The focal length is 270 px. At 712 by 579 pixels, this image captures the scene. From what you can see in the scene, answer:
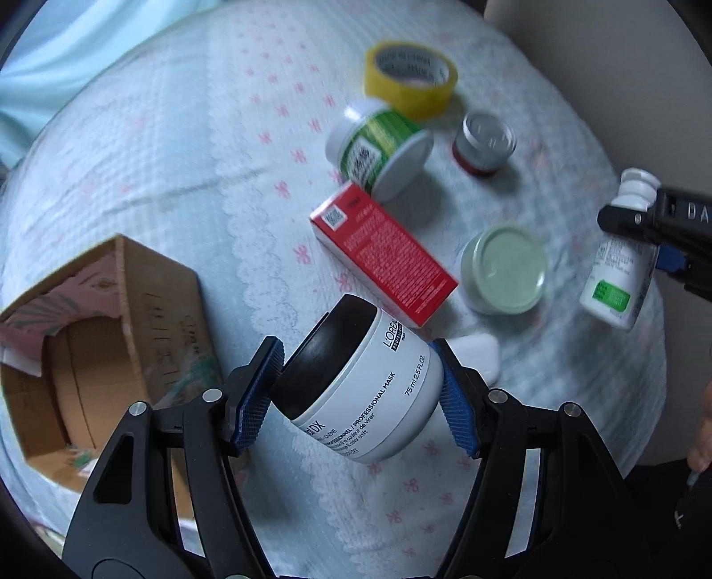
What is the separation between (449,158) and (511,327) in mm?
171

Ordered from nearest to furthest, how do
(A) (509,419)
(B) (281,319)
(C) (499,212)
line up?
1. (A) (509,419)
2. (B) (281,319)
3. (C) (499,212)

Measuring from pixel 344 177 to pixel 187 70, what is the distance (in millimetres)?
319

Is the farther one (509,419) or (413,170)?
(413,170)

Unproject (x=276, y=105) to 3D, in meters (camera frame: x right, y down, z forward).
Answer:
(-0.087, -0.181, 0.248)

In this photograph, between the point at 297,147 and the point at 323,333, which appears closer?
the point at 323,333

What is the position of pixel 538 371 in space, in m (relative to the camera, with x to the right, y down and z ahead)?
(0.170, 0.092, 0.203)

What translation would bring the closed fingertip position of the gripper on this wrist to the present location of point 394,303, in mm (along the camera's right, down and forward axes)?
(25, -14, 53)

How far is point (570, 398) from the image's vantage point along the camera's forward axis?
0.639 ft

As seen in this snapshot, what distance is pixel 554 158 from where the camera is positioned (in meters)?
0.250

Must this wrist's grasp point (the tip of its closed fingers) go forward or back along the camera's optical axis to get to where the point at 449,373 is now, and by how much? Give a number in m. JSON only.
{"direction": "back", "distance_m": 0.042}

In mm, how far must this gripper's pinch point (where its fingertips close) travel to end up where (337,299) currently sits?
91

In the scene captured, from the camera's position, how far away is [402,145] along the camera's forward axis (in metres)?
0.180

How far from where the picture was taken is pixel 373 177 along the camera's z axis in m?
0.198

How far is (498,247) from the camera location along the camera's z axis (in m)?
0.194

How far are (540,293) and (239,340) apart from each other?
251 mm

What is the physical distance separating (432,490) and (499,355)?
137 millimetres

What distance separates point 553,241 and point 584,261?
0.176 ft

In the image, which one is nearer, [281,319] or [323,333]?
[323,333]

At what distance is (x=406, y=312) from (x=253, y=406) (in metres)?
0.126

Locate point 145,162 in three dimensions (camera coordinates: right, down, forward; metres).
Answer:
(-0.248, -0.129, 0.231)

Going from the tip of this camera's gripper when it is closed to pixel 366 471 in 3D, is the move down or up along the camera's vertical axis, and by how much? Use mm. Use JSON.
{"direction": "down", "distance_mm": 133}

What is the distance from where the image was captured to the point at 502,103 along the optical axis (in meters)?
0.261

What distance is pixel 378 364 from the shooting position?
76 millimetres

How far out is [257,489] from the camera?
178 mm

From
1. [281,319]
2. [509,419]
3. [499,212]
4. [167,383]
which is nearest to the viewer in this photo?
[509,419]

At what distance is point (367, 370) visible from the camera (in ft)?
0.244
